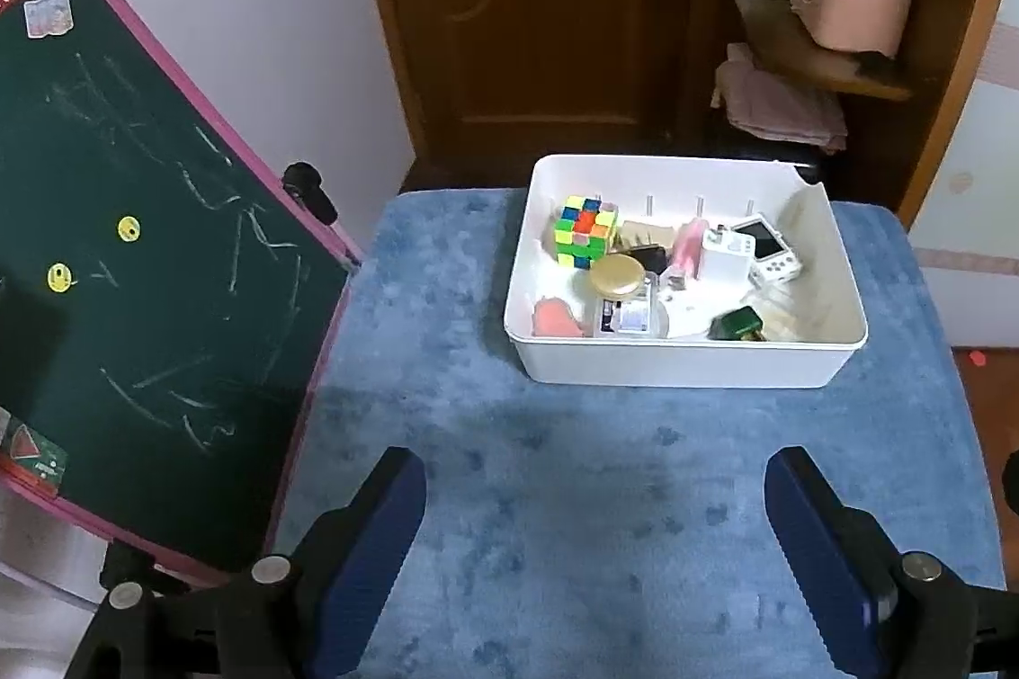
Based on the photo, is the colourful cube seen at <585, 227> too wide to grip with fingers that open to 9 cm? True or false?
Answer: false
To bring the green chalkboard seen at <165, 373> to the white bin seen at <665, 190>, should the robot move it toward the left or the right side of the image?
Answer: right
Getting the green chalkboard seen at <165, 373> to the colourful cube seen at <585, 227> means moving it which way on screen, right or left?
Answer: right
Keeping the green chalkboard seen at <165, 373> where it is, which way must the gold round lid seen at <615, 275> be moved to reach it, right or left?
Answer: left
In the picture, does the path from the colourful cube seen at <585, 227> to the green chalkboard seen at <165, 373> go down or up?
Answer: down
